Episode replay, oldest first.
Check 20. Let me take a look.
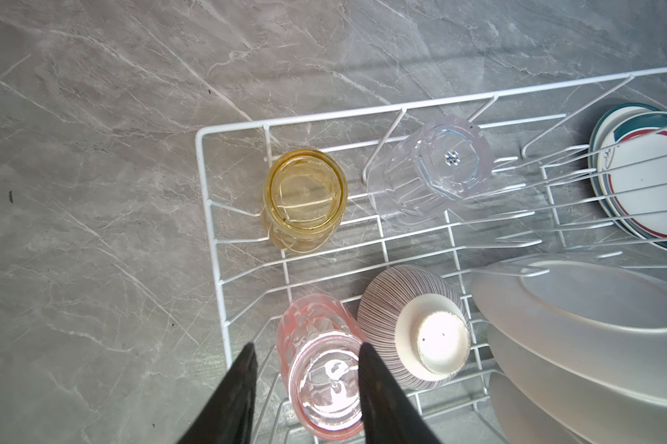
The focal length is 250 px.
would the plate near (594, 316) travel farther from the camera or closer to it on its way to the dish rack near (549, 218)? farther
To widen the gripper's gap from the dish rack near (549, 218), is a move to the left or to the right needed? left
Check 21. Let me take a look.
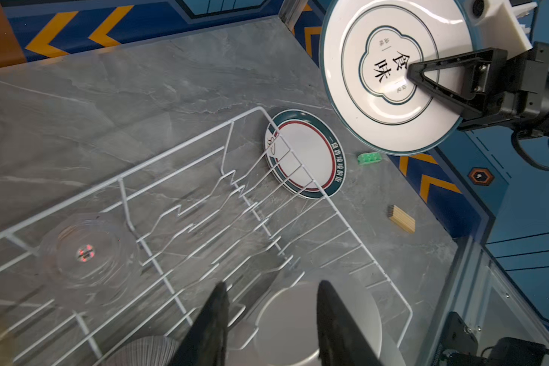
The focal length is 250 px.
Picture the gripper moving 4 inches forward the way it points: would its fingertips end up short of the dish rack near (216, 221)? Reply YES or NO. YES
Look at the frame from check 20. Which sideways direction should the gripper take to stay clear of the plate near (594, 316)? left
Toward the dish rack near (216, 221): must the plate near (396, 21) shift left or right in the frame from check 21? left
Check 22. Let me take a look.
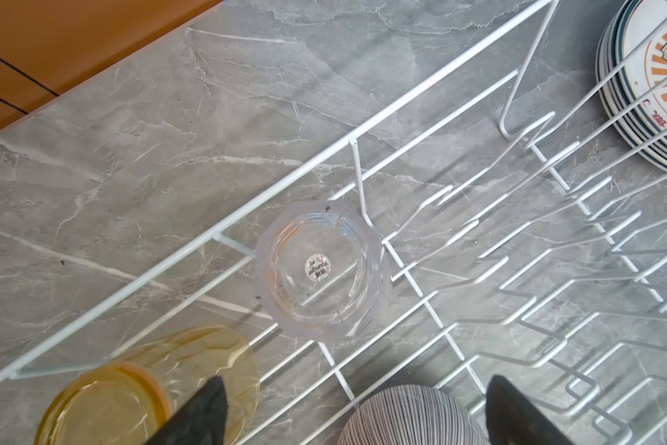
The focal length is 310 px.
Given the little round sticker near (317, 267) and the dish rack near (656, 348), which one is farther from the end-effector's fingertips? dish rack
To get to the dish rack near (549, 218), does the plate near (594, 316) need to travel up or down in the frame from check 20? up
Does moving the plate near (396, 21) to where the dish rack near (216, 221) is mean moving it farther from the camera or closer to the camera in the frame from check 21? farther
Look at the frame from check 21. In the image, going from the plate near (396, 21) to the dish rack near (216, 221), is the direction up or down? down
